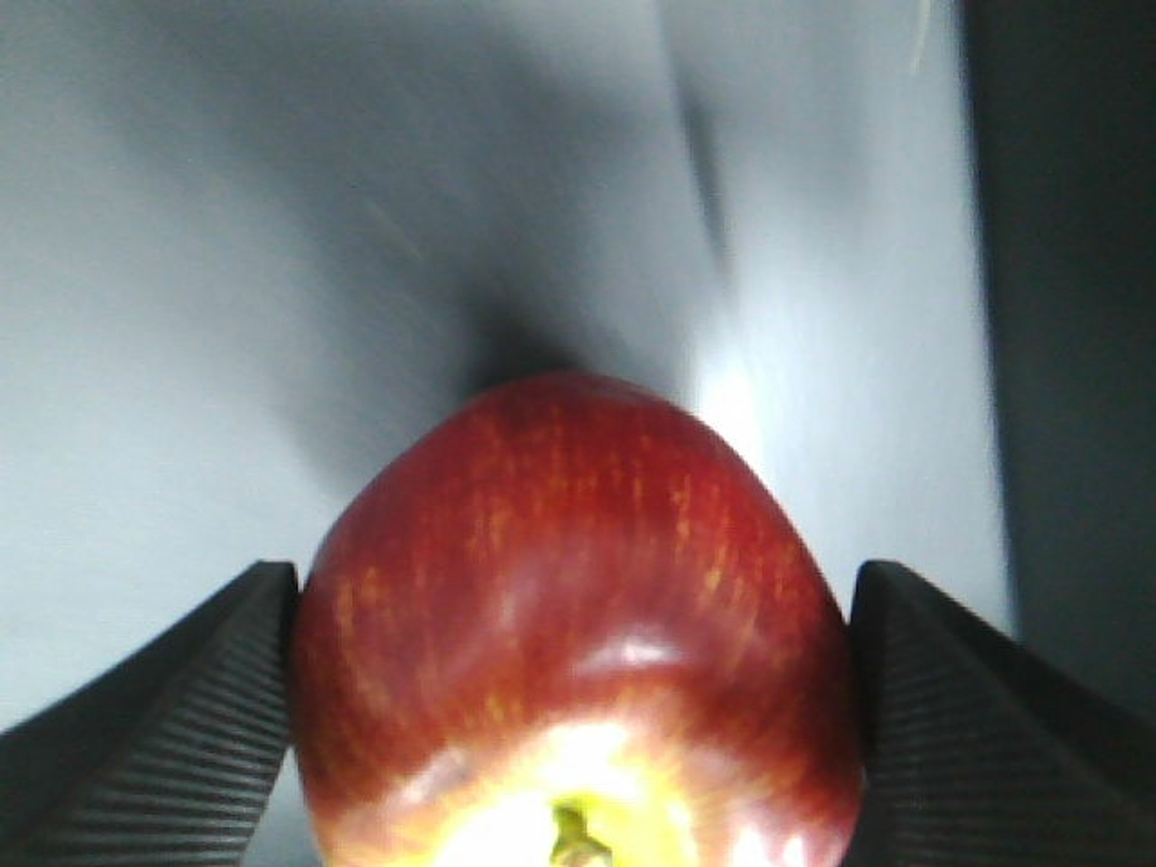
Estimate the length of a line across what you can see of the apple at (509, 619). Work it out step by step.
Actual span ≈ 6.8 cm
Edges: (297, 619), (840, 619)
Span in the image = 840 − 297 = 543 px
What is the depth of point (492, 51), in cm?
15.0
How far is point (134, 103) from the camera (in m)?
0.150
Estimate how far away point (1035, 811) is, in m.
0.080
